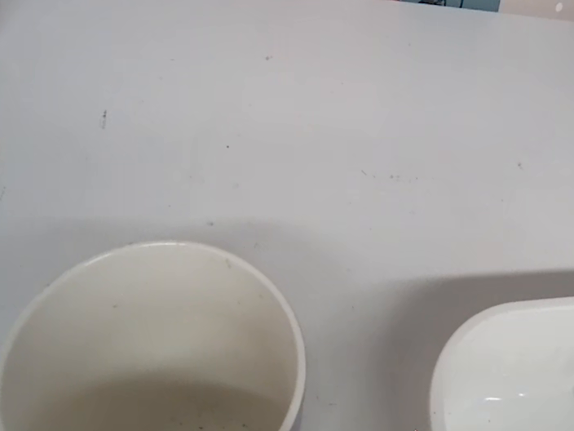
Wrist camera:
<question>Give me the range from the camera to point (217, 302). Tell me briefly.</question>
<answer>Looks like 20.2 centimeters.</answer>
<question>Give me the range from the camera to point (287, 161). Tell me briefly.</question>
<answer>Looks like 36.1 centimeters.</answer>
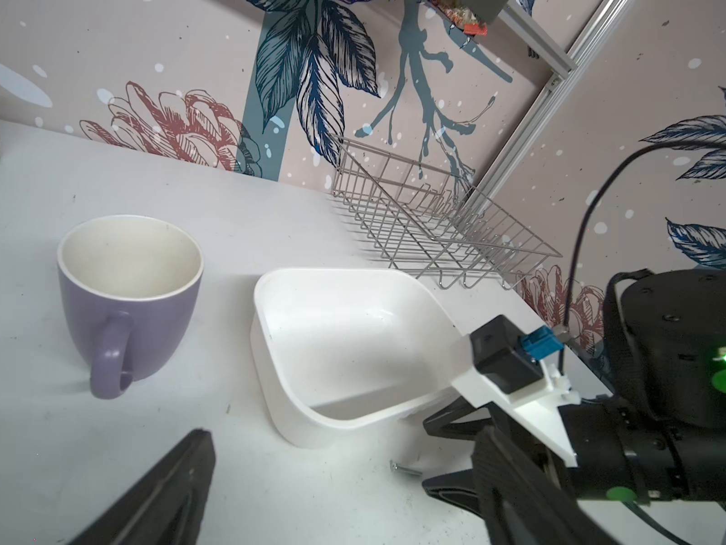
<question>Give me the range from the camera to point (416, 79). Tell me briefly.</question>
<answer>Looks like 61.5 centimeters.</answer>
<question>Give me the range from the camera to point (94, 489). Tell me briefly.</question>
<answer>Looks like 18.3 centimeters.</answer>
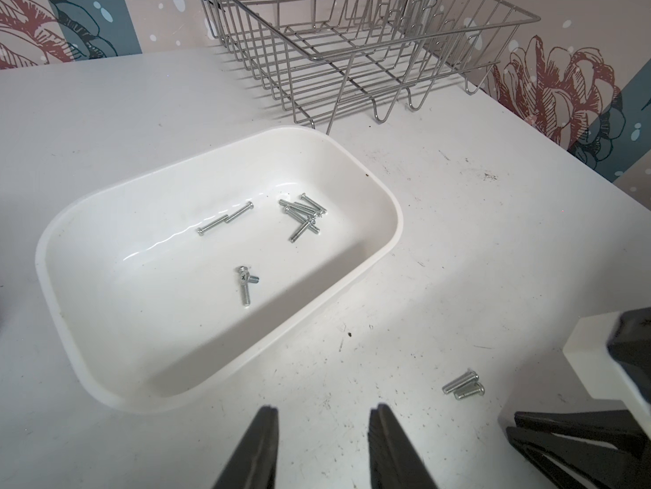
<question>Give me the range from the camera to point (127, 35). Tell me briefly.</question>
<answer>Looks like 44.1 centimeters.</answer>
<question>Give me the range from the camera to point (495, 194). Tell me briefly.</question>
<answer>Looks like 39.7 centimeters.</answer>
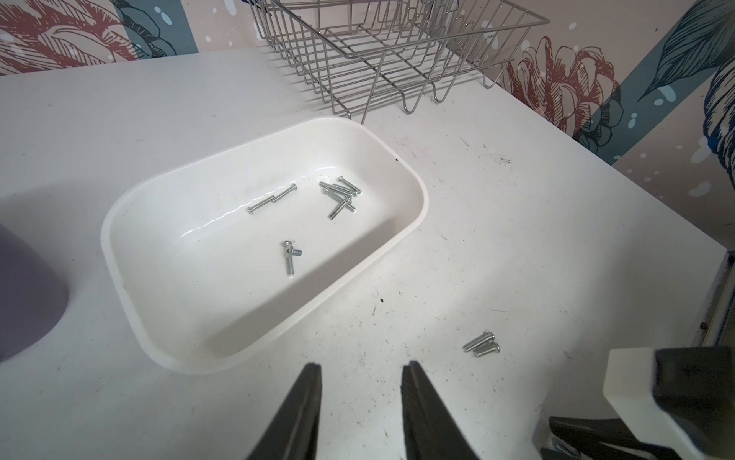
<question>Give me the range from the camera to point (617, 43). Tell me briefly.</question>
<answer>Looks like 44.5 centimeters.</answer>
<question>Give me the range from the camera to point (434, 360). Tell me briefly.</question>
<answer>Looks like 23.0 centimeters.</answer>
